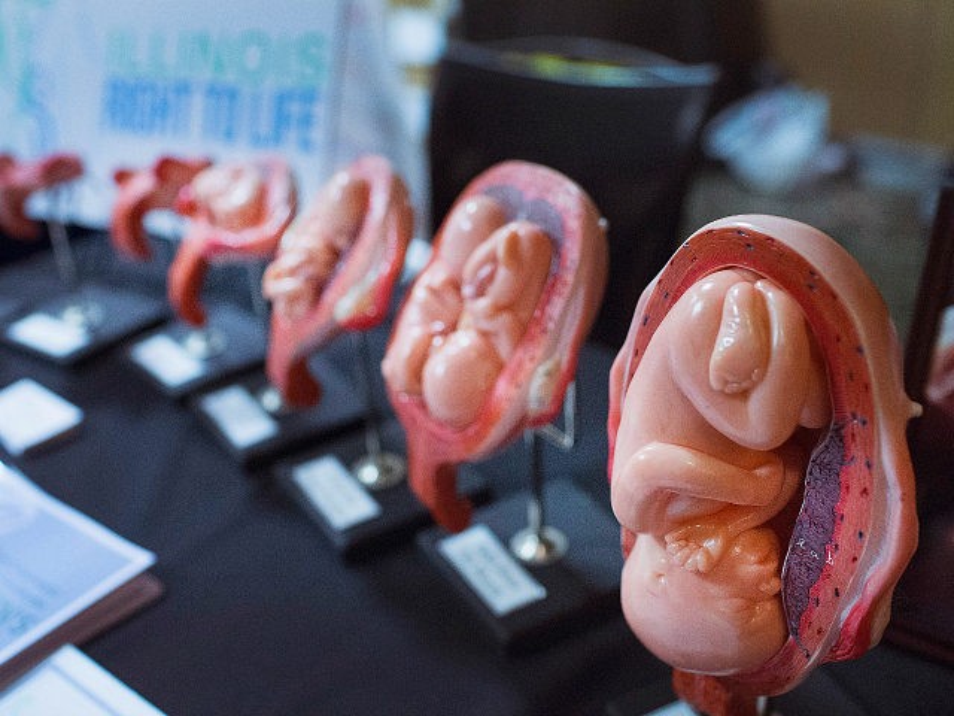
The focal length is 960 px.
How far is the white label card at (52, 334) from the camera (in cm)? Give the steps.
Edges: (11, 322), (86, 350)
Actual size ~ 11.8 cm
Size in pixels = sqrt((86 - 11)**2 + (350 - 322)**2) = 80 px
Depth = focal length * actual size / size in pixels = 960 * 11.8 / 80 = 141.6 cm
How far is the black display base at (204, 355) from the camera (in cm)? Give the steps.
Edges: (142, 375), (259, 320)
Actual size ~ 18.0 cm
Size in pixels = sqrt((259 - 142)**2 + (375 - 320)**2) = 129 px
Depth = focal length * actual size / size in pixels = 960 * 18.0 / 129 = 134.0 cm
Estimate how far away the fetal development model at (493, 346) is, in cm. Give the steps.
Edges: (574, 181), (416, 498)
Actual size ~ 27.0 cm
Size in pixels = sqrt((574 - 416)**2 + (498 - 181)**2) = 354 px
Depth = focal length * actual size / size in pixels = 960 * 27.0 / 354 = 73.2 cm
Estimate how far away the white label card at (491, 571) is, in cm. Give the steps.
Edges: (456, 535), (525, 607)
Actual size ~ 9.3 cm
Size in pixels = sqrt((525 - 456)**2 + (607 - 535)**2) = 100 px
Depth = focal length * actual size / size in pixels = 960 * 9.3 / 100 = 89.3 cm
